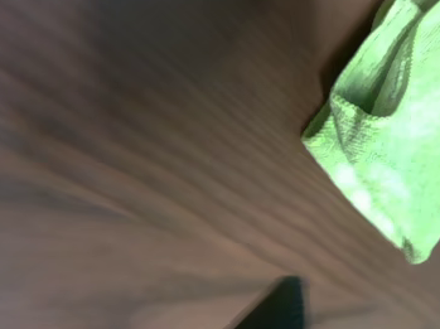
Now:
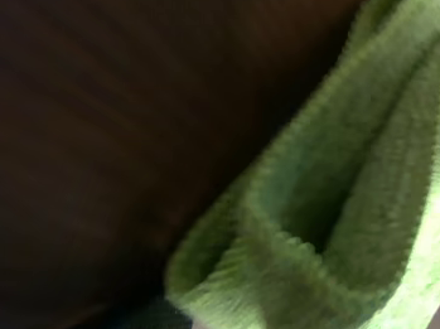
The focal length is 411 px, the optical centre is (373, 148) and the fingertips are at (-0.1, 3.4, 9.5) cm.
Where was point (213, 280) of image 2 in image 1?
[321, 132]
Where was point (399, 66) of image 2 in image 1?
[395, 38]
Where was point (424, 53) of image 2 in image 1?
[407, 31]
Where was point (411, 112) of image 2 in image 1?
[396, 60]
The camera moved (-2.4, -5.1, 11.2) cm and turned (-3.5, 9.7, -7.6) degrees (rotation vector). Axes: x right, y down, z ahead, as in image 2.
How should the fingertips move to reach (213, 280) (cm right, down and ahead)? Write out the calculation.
Match in image 1: (321, 132)
Lens distortion: small
Without the rotation = (321, 132) rotated by (3.5, -9.7, 7.6) degrees = (252, 94)
Shift in y = 94 − 280 = -186 px
Pixels from centre = 94 − 148 = -54 px
Depth = (focal length × move down − pixels from centre × move ahead) ÷ shift = (411 × (-5.1) − (-54) × 11.2) ÷ (-186) = (-2096.1 − (-604.8)) ÷ (-186) = -1491.3 ÷ (-186) = 8.0 cm
Right of the camera = (x − centre x) × depth ÷ focal length = (213 − 373) × 8.0 ÷ 411 = -3.1 cm
Down from the camera = (y − centre y) × depth ÷ focal length = (280 − 148) × 8.0 ÷ 411 = 2.6 cm
Offset = (right, down, depth) − fingertips = (-3.1, 2.6, 8.0) − (-0.1, 3.4, 9.5) = (-3.0, -0.8, -1.5) cm
Would closing now pinch that exact spot? maybe
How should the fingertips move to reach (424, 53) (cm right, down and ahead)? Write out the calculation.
Match in image 1: (407, 31)
Lens distortion: small
Without the rotation = (407, 31) rotated by (3.5, -9.7, 7.6) degrees = (355, 5)
Shift in x = 355 − 424 = -69 px
Pixels from centre = 355 − 373 = -18 px
Depth = (focal length × move right − pixels from centre × move ahead) ÷ shift = (411 × (-2.4) − (-18) × 11.2) ÷ (-69) = (-986.4 − (-201.6)) ÷ (-69) = -784.8 ÷ (-69) = 11.4 cm
Right of the camera = (x − centre x) × depth ÷ focal length = (424 − 373) × 11.4 ÷ 411 = 1.4 cm
Down from the camera = (y − centre y) × depth ÷ focal length = (53 − 148) × 11.4 ÷ 411 = -2.6 cm
Offset = (right, down, depth) − fingertips = (1.4, -2.6, 11.4) − (-0.1, 3.4, 9.5) = (1.5, -6.0, 1.9) cm
Would closing now pinch that exact spot? no
